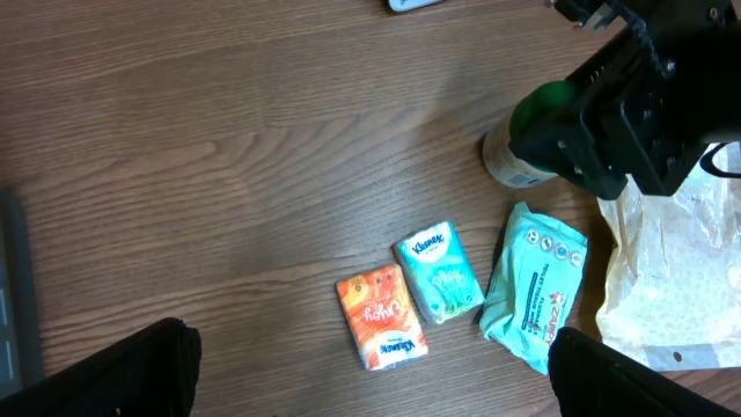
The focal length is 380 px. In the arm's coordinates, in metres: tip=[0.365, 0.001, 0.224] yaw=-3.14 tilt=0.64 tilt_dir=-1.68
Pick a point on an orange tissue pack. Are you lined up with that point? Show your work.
Orange tissue pack: pixel (374, 294)
Where the gripper would land if lowered straight down: (349, 297)
Offset right in the picture ≈ 0.020 m
Offset up in the picture ≈ 0.003 m
Picture right, in the arm's axes = (cos(yaw), sin(yaw)) = (cos(-3.14), sin(-3.14)) = (-1.000, -0.002)
Picture up, in the arm's axes = (-sin(yaw), cos(yaw)) = (0.002, -1.000)
Move = offset right × picture right + offset up × picture up = 0.020 × (-1.000, -0.002) + 0.003 × (0.002, -1.000) = (-0.020, -0.003) m
Target = tip + move = (0.365, 0.001) + (-0.020, -0.003) = (0.345, -0.002) m
Length of the move = √((-0.020)² + (-0.003)²) = 0.02022 m
Lined up (within 0.02 m)? 0.02022 ≥ 0.02, so no
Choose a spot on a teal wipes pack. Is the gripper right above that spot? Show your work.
Teal wipes pack: pixel (536, 277)
Where the gripper would land if lowered straight down: (349, 297)
Offset right in the picture ≈ 0.156 m
Offset up in the picture ≈ 0.018 m
Picture right, in the arm's axes = (cos(yaw), sin(yaw)) = (cos(-3.14), sin(-3.14)) = (-1.000, -0.002)
Picture up, in the arm's axes = (-sin(yaw), cos(yaw)) = (0.002, -1.000)
Move = offset right × picture right + offset up × picture up = 0.156 × (-1.000, -0.002) + 0.018 × (0.002, -1.000) = (-0.156, -0.018) m
Target = tip + move = (0.365, 0.001) + (-0.156, -0.018) = (0.209, -0.017) m
Length of the move = √((-0.156)² + (-0.018)²) = 0.157 m
Lined up (within 0.02 m)? 0.157 ≥ 0.02, so no
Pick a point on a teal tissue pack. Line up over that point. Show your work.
Teal tissue pack: pixel (431, 254)
Where the gripper would land if lowered straight down: (349, 297)
Offset right in the picture ≈ 0.065 m
Offset up in the picture ≈ 0.035 m
Picture right, in the arm's axes = (cos(yaw), sin(yaw)) = (cos(-3.14), sin(-3.14)) = (-1.000, -0.002)
Picture up, in the arm's axes = (-sin(yaw), cos(yaw)) = (0.002, -1.000)
Move = offset right × picture right + offset up × picture up = 0.065 × (-1.000, -0.002) + 0.035 × (0.002, -1.000) = (-0.065, -0.035) m
Target = tip + move = (0.365, 0.001) + (-0.065, -0.035) = (0.300, -0.034) m
Length of the move = √((-0.065)² + (-0.035)²) = 0.074 m
Lined up before moving (within 0.02 m)? 0.074 ≥ 0.02, so no
